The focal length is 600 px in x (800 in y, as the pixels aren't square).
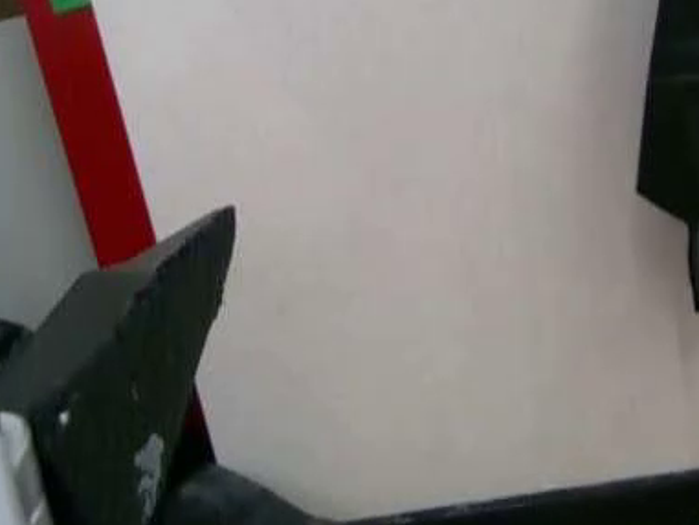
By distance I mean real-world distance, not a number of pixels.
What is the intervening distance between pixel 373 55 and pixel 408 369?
0.227 meters

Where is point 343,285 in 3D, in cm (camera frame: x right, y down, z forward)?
(-0.2, 1.6, 56.8)

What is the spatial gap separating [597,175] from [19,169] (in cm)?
70.6

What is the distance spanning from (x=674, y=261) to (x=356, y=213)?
0.939 feet

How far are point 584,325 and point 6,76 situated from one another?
715mm

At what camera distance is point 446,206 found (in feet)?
1.726

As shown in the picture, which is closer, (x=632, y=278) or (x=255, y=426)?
(x=632, y=278)

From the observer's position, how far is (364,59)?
50.3 cm

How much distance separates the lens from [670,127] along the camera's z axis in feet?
1.302

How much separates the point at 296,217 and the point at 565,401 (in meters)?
0.289

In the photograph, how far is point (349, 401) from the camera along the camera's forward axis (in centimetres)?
60.3

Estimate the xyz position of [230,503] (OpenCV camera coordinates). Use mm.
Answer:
(-115, 180, 619)

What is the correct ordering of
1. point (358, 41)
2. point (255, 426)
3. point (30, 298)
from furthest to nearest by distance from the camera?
point (30, 298), point (255, 426), point (358, 41)

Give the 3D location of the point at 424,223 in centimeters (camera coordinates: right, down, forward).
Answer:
(7.0, -2.7, 53.5)

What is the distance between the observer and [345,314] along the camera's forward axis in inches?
22.68

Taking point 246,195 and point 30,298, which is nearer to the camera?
point 246,195

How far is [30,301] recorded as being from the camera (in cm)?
85.8

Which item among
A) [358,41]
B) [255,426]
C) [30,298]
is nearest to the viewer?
[358,41]

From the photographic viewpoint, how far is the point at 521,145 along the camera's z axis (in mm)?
498

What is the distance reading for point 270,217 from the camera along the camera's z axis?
56.1cm

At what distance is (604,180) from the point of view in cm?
49.2

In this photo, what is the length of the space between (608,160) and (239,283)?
0.348m

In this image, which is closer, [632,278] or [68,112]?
[632,278]
